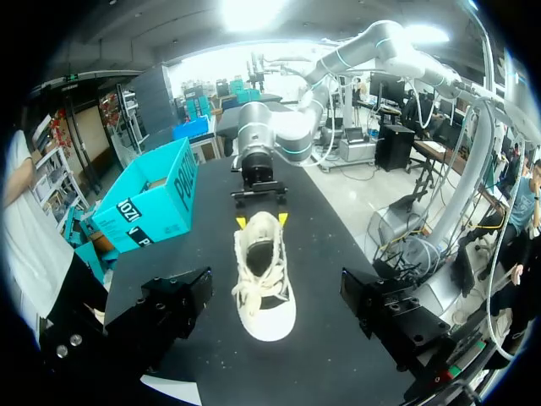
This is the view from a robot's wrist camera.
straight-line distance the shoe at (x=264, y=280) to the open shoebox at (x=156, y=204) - 313 millimetres
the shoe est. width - 77 millimetres
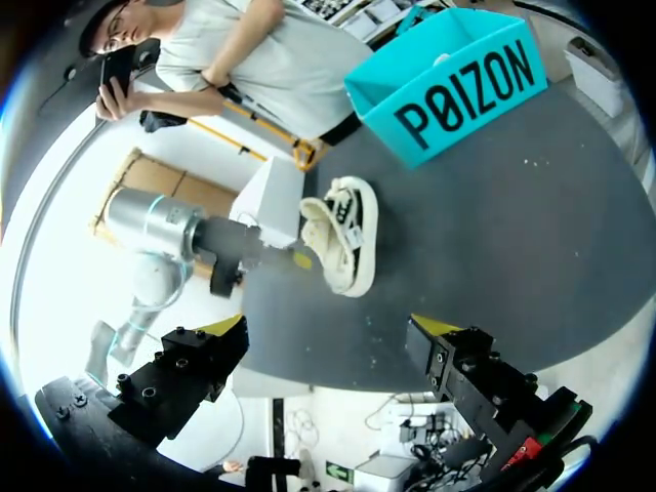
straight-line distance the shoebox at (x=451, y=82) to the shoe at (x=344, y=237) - 323 millimetres
